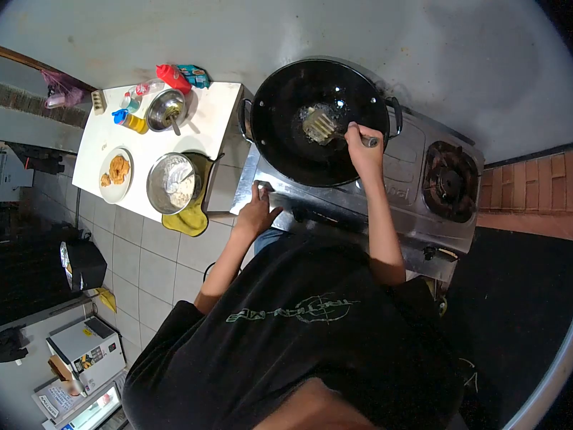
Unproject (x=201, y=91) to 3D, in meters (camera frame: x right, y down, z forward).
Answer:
(-0.339, -0.505, 0.748)

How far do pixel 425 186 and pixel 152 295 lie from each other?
2135 mm

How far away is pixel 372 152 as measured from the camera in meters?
0.341

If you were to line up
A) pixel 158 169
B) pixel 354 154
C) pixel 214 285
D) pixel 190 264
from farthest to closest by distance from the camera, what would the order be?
pixel 190 264
pixel 158 169
pixel 214 285
pixel 354 154

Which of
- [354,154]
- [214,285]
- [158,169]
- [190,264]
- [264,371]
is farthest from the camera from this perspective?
[190,264]

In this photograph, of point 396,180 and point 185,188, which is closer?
point 396,180

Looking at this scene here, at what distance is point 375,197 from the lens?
354 mm

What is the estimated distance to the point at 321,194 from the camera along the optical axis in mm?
557

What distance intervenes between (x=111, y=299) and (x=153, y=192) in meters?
1.931

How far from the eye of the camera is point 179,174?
760mm

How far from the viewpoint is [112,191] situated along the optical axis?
800mm

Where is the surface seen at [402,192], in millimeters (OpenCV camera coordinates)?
(313, -60, 534)

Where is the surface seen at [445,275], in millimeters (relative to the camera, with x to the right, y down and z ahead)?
(586, 219, 631)

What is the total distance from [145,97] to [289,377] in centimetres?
118.4

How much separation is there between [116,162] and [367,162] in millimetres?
994

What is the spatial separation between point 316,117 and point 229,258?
39.9 centimetres

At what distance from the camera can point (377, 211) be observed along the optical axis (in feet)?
1.183

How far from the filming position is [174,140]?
2.499 ft

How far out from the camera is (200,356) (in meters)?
0.194

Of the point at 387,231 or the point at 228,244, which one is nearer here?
the point at 387,231

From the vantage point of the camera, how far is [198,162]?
750 millimetres

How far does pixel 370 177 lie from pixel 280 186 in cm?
27.4
